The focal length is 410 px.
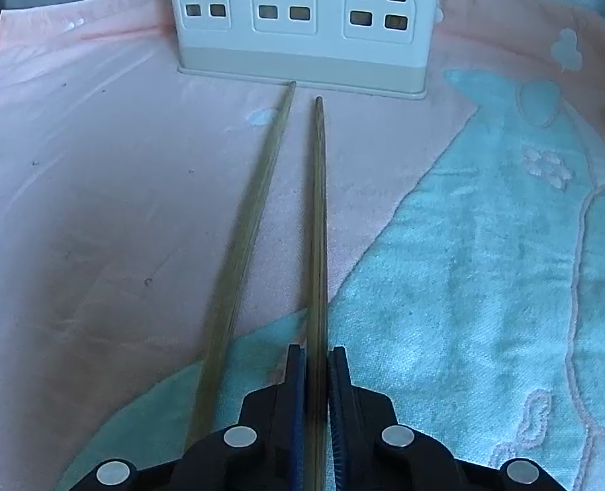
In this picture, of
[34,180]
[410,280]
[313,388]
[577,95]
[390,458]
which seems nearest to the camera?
[390,458]

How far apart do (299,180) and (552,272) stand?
12.3 cm

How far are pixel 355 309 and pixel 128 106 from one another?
0.22m

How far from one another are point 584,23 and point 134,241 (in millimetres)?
409

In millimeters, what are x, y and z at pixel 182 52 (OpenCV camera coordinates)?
(-94, -151, 283)

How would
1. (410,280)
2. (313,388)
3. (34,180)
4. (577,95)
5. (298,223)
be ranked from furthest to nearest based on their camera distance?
(577,95) > (34,180) > (298,223) > (410,280) > (313,388)

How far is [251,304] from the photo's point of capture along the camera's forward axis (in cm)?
14.4

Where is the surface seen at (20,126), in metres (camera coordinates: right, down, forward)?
(-0.220, -0.094, 0.253)

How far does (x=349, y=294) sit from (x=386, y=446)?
7.7 centimetres

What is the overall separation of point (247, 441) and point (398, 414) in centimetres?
5.8

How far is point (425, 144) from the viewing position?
0.22 meters

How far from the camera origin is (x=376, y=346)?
13.1cm

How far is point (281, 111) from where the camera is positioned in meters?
0.24

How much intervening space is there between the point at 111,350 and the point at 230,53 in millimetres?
223

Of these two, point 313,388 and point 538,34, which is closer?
point 313,388

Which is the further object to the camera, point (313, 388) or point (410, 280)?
point (410, 280)

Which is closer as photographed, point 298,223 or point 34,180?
point 298,223

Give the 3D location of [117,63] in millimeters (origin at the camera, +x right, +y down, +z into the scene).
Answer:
(-170, -168, 320)

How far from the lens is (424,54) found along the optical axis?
23.6 cm

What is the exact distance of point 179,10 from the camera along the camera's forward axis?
25.6 cm

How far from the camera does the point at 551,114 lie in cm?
25.4

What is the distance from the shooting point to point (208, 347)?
13.2 centimetres

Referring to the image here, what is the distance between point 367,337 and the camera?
0.13m
